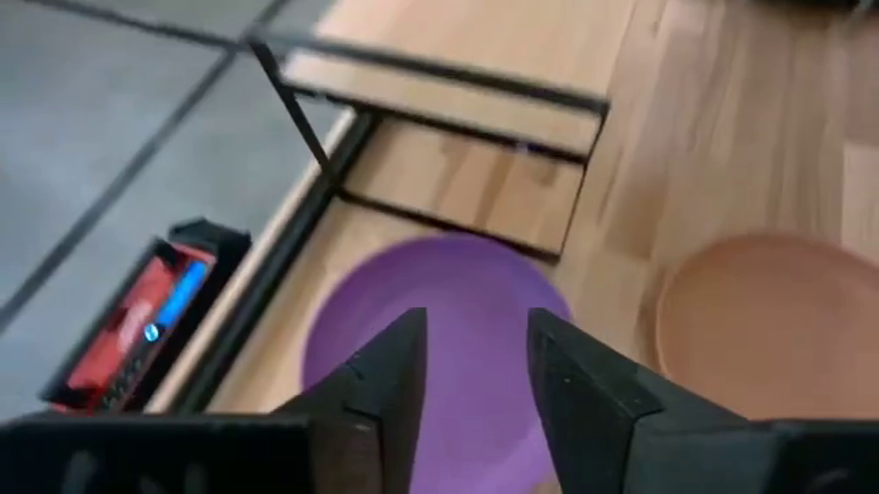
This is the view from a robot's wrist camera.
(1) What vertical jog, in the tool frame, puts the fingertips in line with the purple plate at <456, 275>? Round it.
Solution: down 8 centimetres
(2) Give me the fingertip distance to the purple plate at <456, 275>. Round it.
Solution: approximately 24 centimetres
